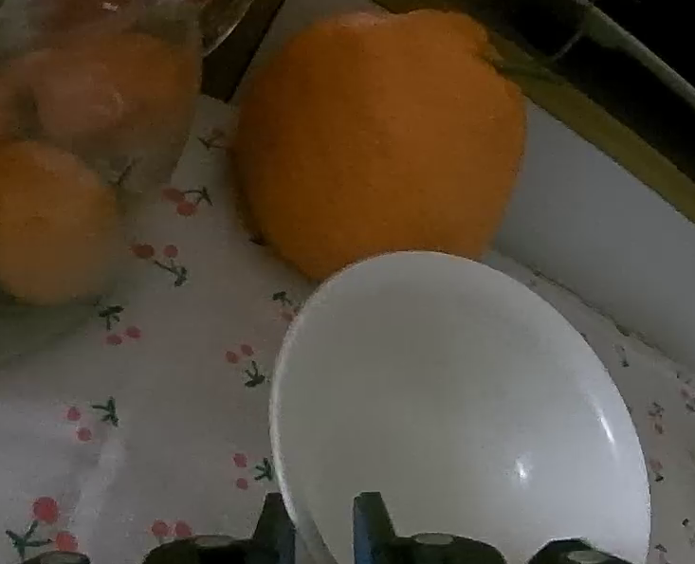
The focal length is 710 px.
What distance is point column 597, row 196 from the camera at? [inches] 12.4 inches
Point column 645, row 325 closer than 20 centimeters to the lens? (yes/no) No
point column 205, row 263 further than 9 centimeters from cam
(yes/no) Yes
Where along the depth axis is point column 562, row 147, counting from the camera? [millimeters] 301 millimeters
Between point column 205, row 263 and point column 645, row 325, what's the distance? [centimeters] 25.0 centimeters
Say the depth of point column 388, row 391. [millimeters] 188 millimeters
